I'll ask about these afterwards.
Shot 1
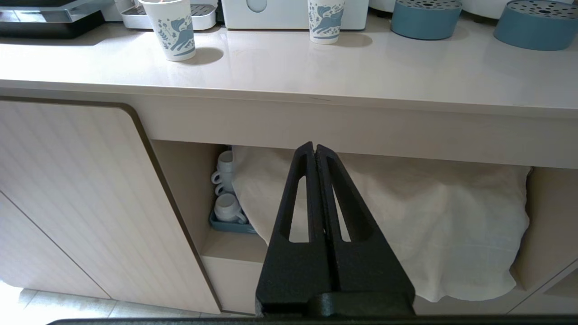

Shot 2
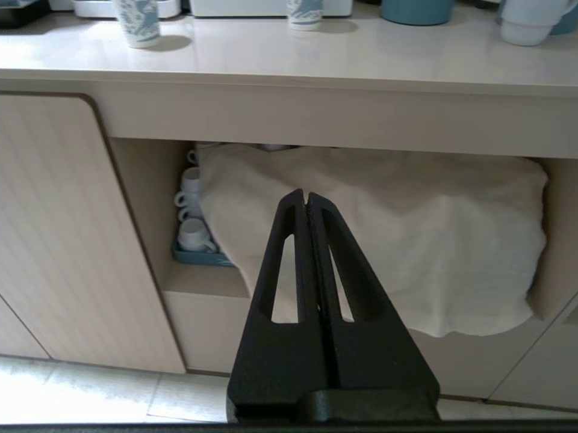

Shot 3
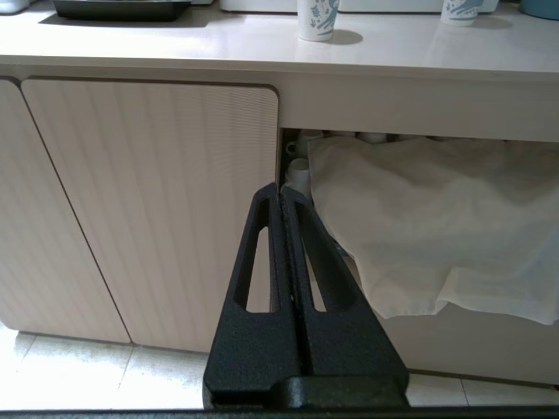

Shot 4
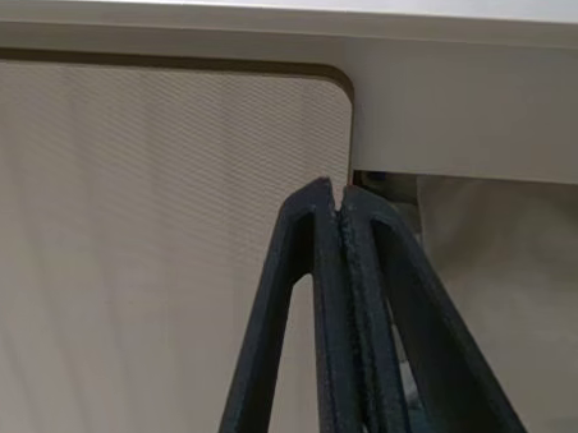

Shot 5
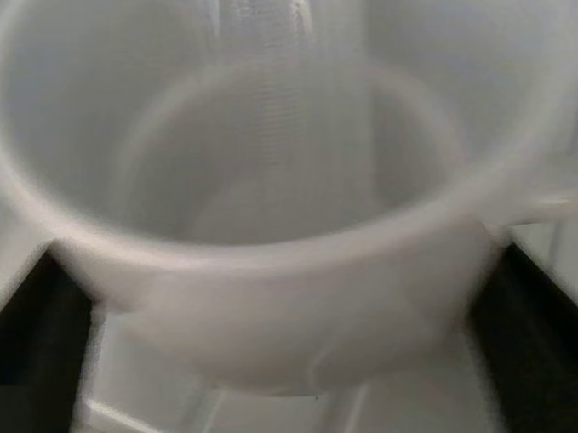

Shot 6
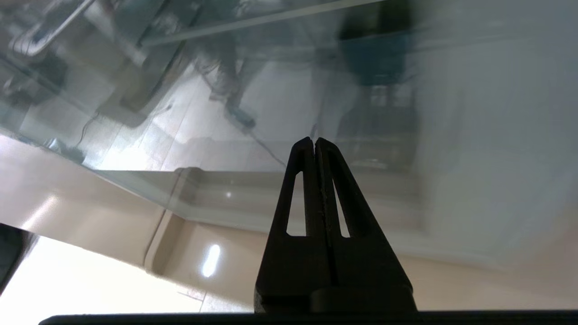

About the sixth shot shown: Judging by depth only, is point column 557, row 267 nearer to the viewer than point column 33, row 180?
yes

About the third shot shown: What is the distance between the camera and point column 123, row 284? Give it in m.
approx. 0.903 m

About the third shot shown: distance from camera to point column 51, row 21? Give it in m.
approx. 0.655 m

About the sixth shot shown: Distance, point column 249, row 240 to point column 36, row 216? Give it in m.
approx. 0.526 m

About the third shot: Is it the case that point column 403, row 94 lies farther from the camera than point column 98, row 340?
no

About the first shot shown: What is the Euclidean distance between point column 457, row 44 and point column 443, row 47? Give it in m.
approx. 0.038 m

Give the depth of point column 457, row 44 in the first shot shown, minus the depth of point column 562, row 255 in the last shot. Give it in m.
0.259 m

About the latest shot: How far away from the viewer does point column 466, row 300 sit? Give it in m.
approx. 0.278 m

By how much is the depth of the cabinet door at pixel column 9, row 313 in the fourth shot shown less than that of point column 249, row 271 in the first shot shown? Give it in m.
0.182 m

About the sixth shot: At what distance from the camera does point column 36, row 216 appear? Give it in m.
approx. 0.614 m

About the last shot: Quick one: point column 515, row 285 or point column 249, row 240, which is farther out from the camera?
point column 249, row 240

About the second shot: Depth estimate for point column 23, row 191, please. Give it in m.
approx. 0.667 m

